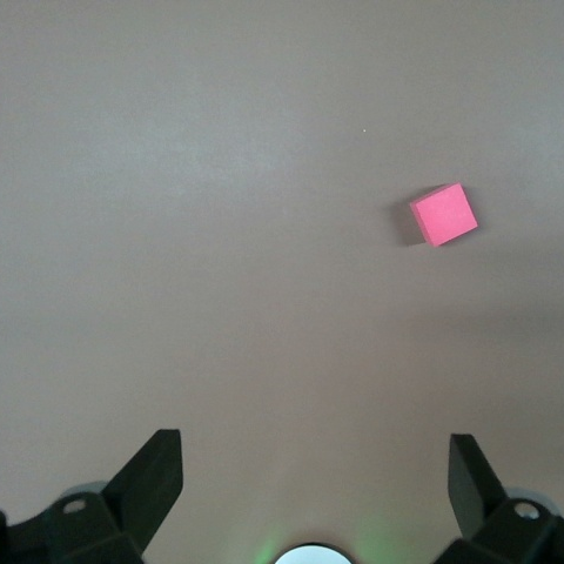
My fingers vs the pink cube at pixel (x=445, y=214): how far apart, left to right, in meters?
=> right 0.13
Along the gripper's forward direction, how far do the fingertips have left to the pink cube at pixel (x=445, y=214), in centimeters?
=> 41
